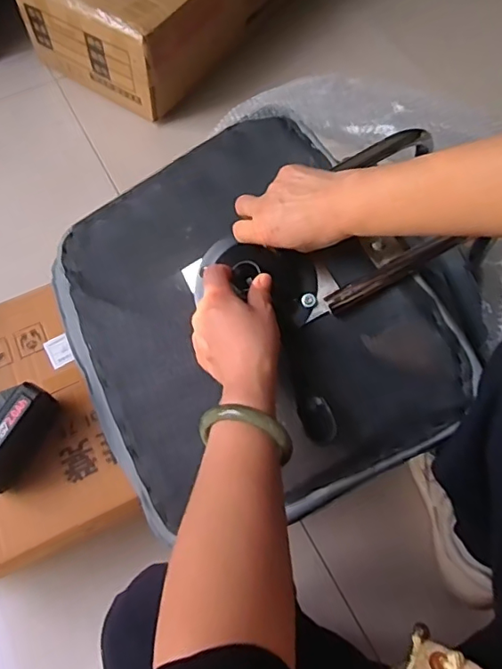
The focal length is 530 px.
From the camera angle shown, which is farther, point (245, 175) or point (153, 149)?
point (153, 149)

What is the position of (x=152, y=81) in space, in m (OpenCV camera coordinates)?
(-0.204, -0.525, 1.017)

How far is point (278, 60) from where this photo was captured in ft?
4.28

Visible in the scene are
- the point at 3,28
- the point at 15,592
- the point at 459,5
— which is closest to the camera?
the point at 15,592

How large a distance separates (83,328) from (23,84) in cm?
88.0

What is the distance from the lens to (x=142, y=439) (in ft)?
1.84

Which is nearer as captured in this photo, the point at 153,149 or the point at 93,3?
the point at 93,3

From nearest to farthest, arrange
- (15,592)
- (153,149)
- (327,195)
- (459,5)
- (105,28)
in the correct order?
(327,195)
(15,592)
(105,28)
(153,149)
(459,5)

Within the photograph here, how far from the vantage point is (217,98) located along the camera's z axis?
121.1 cm

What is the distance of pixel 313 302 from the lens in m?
0.53

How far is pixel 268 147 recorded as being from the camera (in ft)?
1.94

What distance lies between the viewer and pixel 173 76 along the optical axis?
105.2 centimetres

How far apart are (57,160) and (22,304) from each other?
1.856ft

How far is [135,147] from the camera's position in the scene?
1112 millimetres

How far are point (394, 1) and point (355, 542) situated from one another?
1520mm

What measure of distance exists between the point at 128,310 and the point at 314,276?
0.21 metres

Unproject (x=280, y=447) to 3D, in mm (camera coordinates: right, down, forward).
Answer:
(19, 79, 395)

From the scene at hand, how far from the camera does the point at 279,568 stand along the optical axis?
35.3 centimetres

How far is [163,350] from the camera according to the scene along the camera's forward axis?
1.860 feet

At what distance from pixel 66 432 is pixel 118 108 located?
0.83 meters

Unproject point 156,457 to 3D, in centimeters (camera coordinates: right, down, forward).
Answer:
(-10.0, 12.3, 55.3)

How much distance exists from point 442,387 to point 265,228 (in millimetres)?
220

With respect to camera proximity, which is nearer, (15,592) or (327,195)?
(327,195)
